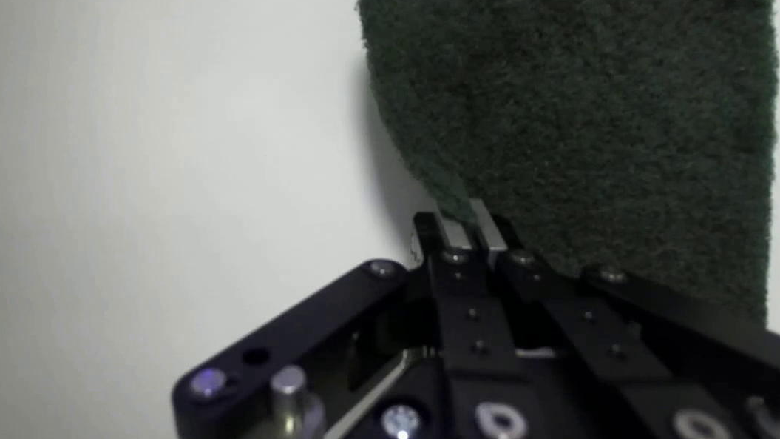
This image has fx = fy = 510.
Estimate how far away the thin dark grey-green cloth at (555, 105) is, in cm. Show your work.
Actual size ~ 12.1 cm
Edges: (374, 94), (774, 120)
Apparent size = sqrt((774 - 374)**2 + (120 - 94)**2) = 401 px
Depth = focal length * actual size / apparent size = 510 * 12.1 / 401 = 15.4 cm
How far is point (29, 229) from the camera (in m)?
0.208
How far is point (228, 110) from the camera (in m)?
0.180
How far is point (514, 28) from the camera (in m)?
0.161
